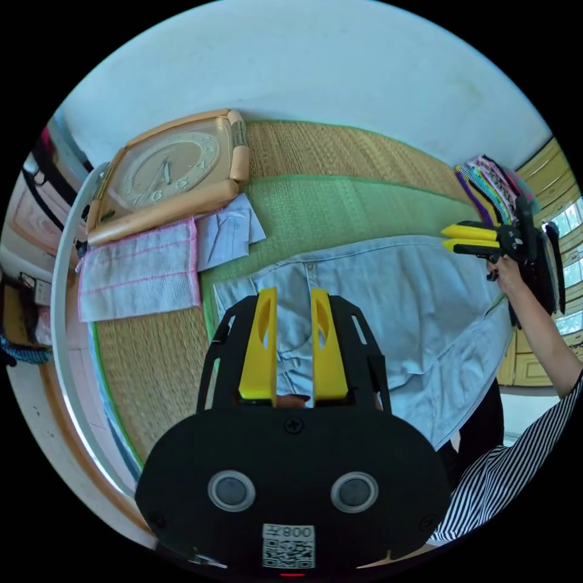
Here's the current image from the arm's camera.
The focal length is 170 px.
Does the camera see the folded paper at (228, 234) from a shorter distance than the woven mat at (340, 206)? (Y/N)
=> Y
